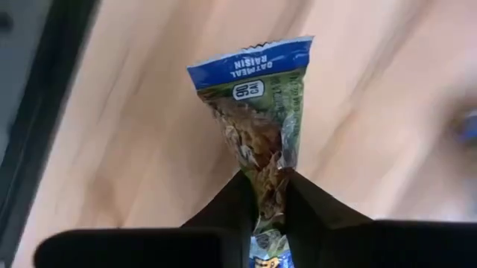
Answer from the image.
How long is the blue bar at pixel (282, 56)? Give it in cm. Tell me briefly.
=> About 4.0 cm.
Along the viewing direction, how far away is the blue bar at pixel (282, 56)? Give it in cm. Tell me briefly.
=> Close to 7.7 cm.
